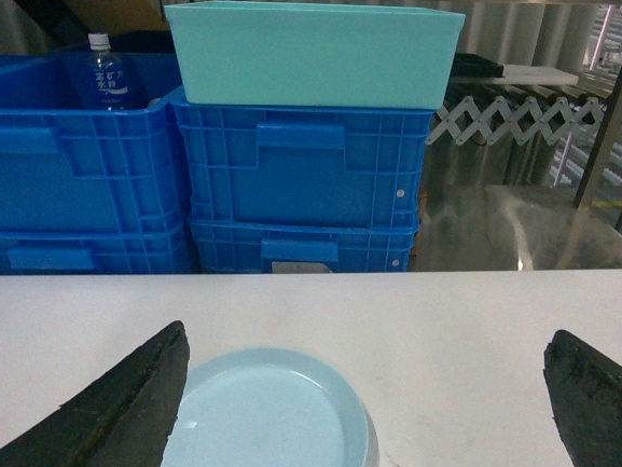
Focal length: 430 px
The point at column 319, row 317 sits 49.6 cm from the camera.
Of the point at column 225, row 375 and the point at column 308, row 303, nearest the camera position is the point at column 225, row 375.
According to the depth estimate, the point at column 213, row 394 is 39.5 cm from the camera.
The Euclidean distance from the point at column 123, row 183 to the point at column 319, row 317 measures 28.1 cm.
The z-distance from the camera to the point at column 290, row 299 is 52.4 cm.
